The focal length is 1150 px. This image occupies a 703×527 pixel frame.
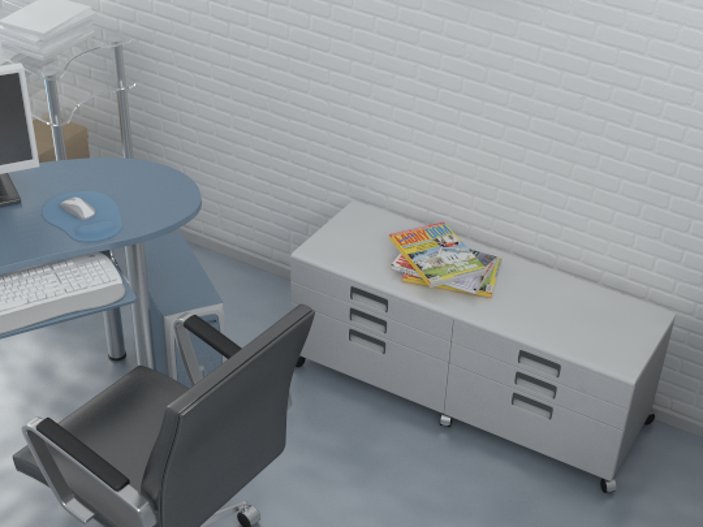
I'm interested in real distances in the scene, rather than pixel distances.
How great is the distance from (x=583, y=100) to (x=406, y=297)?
0.84 meters

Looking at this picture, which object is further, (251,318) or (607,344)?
(251,318)

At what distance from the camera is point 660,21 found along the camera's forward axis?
3.32 m

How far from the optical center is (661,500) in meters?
3.67

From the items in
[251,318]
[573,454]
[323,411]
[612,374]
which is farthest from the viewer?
[251,318]

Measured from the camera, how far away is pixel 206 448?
9.38 feet

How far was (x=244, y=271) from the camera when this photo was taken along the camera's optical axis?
4649 mm

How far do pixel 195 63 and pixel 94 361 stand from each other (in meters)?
1.15

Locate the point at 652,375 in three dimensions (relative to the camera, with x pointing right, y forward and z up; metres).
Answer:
(0.99, 3.70, -0.37)

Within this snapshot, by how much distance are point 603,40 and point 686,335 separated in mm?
1037

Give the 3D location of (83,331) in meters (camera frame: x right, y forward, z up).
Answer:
(-0.97, 4.31, -0.25)

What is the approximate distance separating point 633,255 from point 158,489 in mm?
1779

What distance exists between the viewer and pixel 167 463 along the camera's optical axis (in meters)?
2.72

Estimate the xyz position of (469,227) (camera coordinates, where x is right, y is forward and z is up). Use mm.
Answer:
(415, 4051, 128)

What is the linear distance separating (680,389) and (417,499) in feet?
3.33

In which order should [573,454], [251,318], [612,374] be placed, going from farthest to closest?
[251,318], [573,454], [612,374]

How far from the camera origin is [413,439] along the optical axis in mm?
3885

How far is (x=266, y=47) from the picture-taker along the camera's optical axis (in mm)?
4137

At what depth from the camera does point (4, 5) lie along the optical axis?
4549 millimetres

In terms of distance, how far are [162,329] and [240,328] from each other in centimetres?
60

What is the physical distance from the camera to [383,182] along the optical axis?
416cm

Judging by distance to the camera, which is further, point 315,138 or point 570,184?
point 315,138
